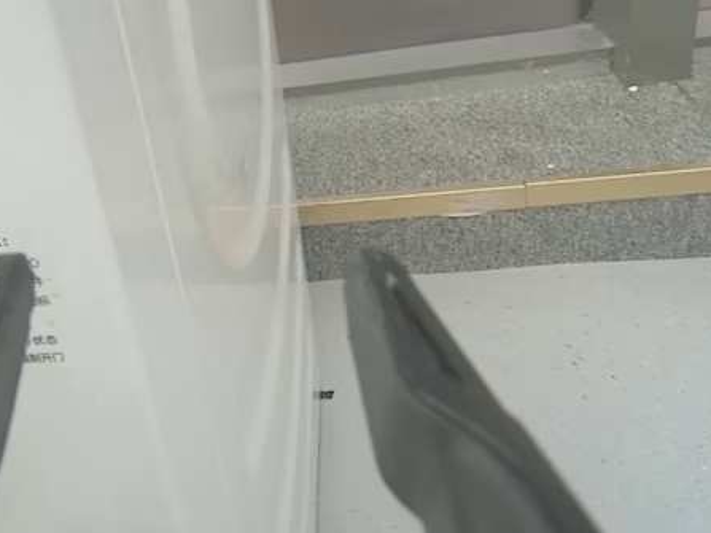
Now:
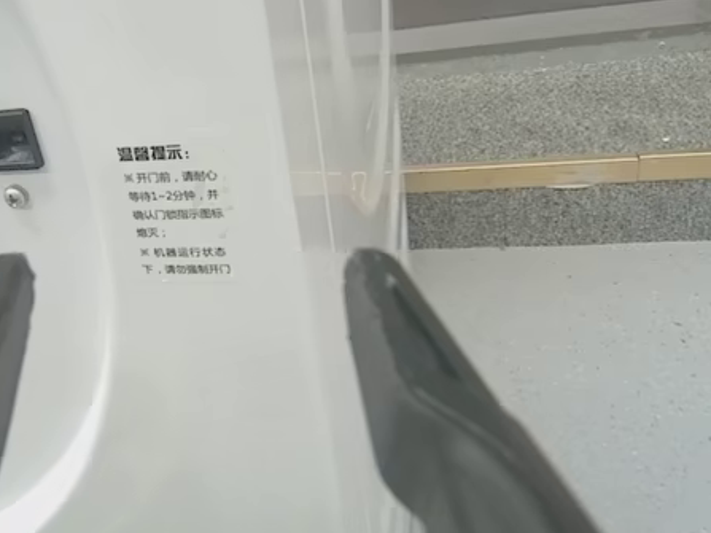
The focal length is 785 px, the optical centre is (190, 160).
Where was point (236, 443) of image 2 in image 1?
[86, 531]
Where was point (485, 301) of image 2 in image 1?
hidden
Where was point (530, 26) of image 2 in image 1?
[424, 56]
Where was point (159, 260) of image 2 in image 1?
out of view
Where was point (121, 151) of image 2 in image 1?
out of view
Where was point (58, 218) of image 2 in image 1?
out of view
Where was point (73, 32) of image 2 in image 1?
out of view
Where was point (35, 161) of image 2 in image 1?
out of view
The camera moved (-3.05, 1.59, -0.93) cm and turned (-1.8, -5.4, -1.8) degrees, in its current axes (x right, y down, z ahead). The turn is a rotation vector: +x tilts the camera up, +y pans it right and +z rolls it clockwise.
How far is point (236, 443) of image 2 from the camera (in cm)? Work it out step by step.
Match in image 1: (86, 531)
Lens distortion: small
With the camera's turn undone = (86, 531) rotated by (1.8, 5.4, 1.8) degrees = (151, 496)
Parallax in x = 151 − 236 = -85 px
Pixels from centre = 151 − 190 = -39 px
Depth = (focal length × move right − pixels from centre × move ahead) / parallax = (785 × (-3.05) − (-39) × (-0.93)) / (-85) = (-2394.25 − 36.27) / (-85) = -2430.52 / (-85) = 28.6 cm
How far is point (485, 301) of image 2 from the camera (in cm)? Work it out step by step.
Match in image 1: hidden, so can't triangulate
Depth ≈ 85.8 cm
